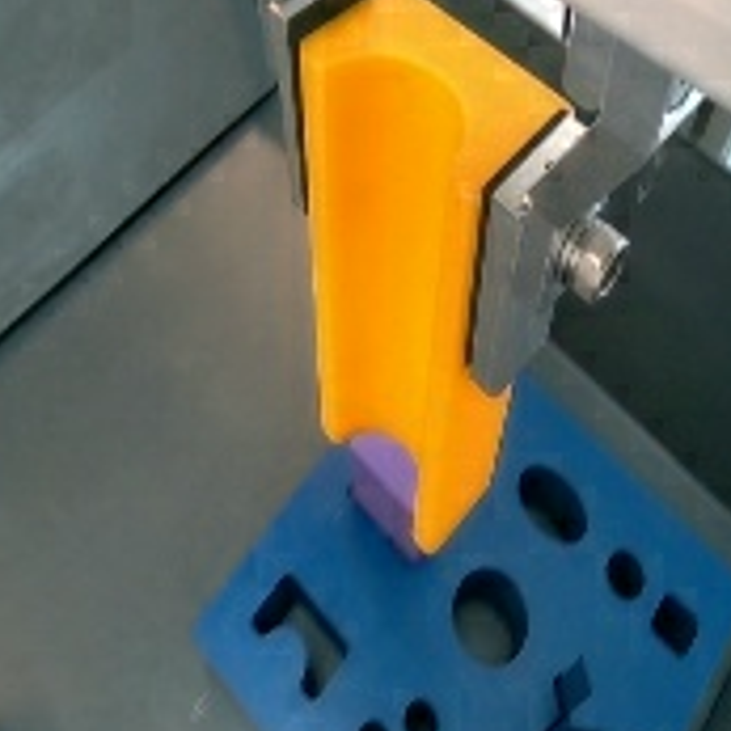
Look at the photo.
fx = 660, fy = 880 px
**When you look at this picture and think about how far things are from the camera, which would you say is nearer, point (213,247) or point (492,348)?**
point (492,348)

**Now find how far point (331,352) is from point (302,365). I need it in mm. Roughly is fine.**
approximately 311 millimetres

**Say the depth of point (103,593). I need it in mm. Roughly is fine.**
approximately 426 millimetres

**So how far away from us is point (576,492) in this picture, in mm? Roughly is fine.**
approximately 396 millimetres

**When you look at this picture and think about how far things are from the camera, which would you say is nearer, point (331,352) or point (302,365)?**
point (331,352)

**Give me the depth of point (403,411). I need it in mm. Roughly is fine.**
approximately 189 millimetres

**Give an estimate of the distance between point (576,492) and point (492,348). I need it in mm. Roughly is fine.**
approximately 293 millimetres

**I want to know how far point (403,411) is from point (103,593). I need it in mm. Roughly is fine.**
approximately 314 millimetres

